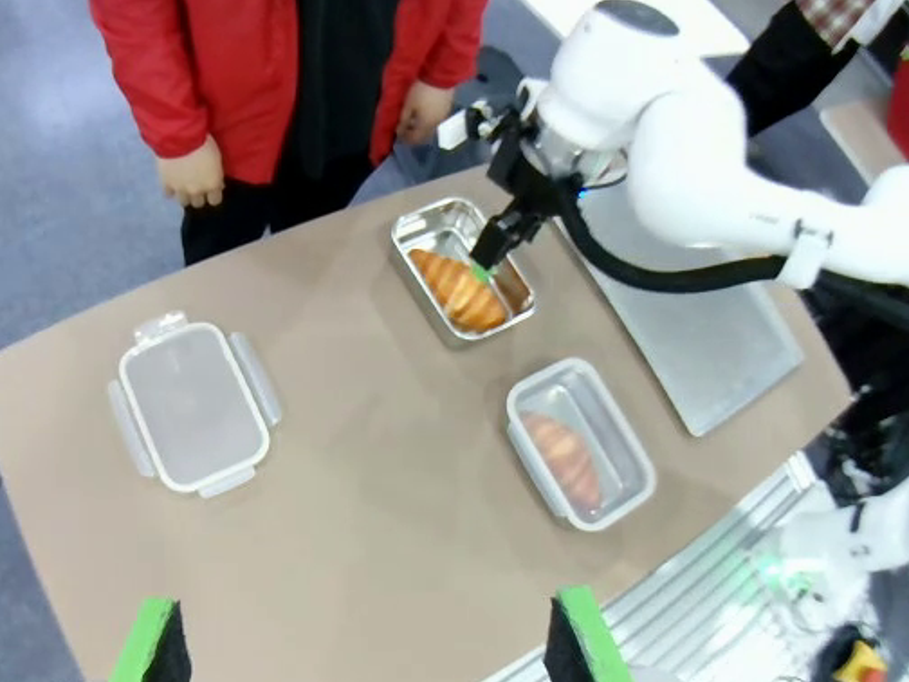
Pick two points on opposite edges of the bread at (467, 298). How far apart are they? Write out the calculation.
Actual size ≈ 11.0 cm
Endpoints: (439, 255), (487, 329)
Apparent size = √((487 − 439)² + (329 − 255)²) = 88 px
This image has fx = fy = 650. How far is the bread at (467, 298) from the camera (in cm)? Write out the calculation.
Depth = focal length × actual size / apparent size = 650 × 11.0 / 88 = 81.2 cm
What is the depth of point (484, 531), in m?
0.737
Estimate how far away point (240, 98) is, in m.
0.685
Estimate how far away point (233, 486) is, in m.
0.709
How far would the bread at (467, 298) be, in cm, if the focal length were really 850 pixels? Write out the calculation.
Depth = focal length × actual size / apparent size = 850 × 11.0 / 88 = 106.2 cm
